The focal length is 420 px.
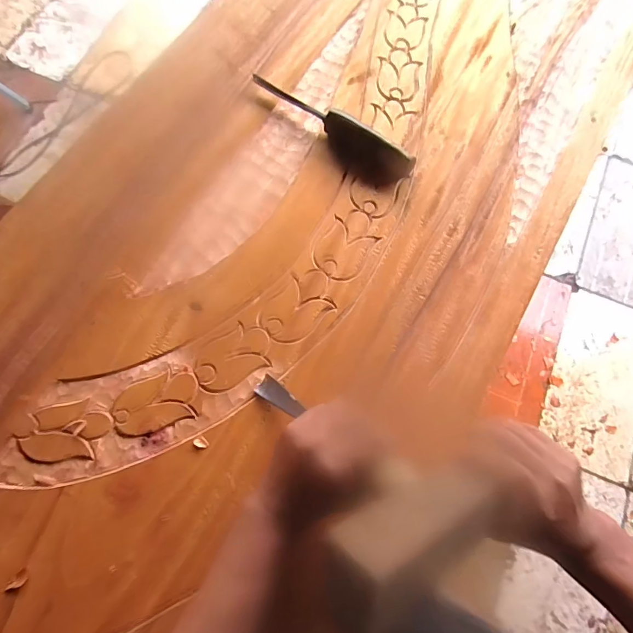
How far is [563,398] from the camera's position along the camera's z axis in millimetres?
1371

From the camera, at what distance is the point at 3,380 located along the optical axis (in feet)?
1.458

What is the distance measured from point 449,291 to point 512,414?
1.032 m

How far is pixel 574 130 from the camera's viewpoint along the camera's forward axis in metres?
0.569

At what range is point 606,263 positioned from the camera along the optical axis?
5.025 ft

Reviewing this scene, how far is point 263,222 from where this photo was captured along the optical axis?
0.516m

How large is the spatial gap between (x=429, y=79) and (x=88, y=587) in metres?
0.724

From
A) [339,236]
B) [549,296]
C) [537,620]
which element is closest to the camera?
[339,236]

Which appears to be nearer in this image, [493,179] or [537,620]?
[493,179]

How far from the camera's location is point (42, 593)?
386 mm

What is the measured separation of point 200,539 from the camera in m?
0.405

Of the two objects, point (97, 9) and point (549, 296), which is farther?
point (97, 9)

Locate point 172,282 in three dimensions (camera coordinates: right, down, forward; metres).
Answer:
(-0.170, -0.040, 0.491)

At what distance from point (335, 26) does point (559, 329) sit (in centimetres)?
124.0

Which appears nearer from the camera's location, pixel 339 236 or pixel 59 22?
pixel 339 236

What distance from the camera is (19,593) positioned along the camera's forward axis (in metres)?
0.386

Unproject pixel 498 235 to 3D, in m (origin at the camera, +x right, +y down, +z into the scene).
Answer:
(0.226, -0.100, 0.516)

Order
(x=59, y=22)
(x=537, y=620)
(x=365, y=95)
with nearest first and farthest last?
(x=365, y=95)
(x=537, y=620)
(x=59, y=22)

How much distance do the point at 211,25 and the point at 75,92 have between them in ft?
4.801

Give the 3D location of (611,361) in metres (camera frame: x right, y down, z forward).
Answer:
(1.003, 0.152, 1.415)

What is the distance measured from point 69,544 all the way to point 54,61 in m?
1.991

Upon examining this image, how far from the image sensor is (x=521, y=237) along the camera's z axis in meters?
0.519

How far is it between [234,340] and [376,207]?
0.243 meters
